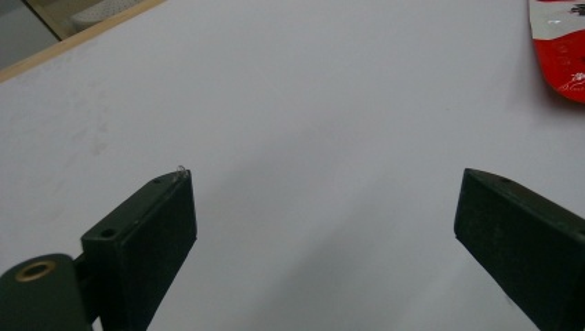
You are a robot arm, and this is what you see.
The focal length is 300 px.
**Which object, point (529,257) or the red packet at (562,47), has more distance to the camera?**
the red packet at (562,47)

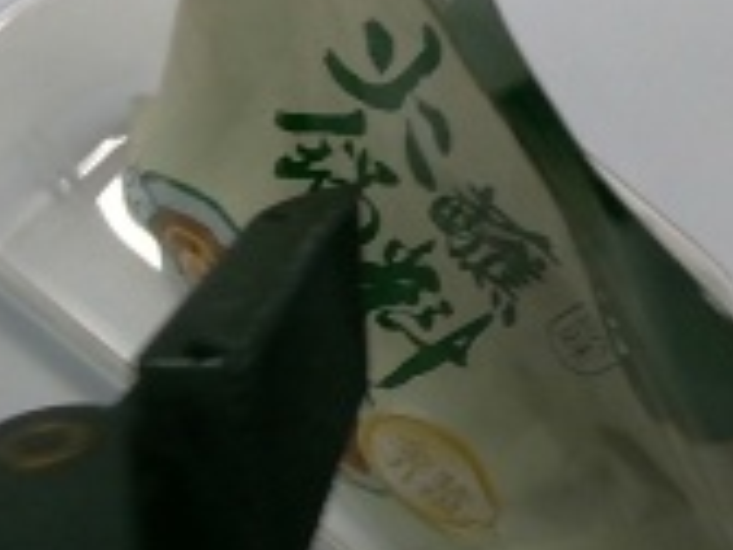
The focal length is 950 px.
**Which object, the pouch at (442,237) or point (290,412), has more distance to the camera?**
the pouch at (442,237)

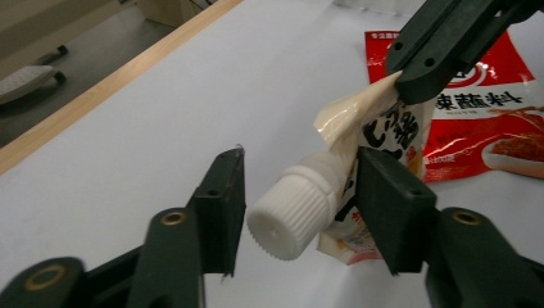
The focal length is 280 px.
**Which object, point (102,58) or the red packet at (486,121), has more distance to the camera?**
point (102,58)

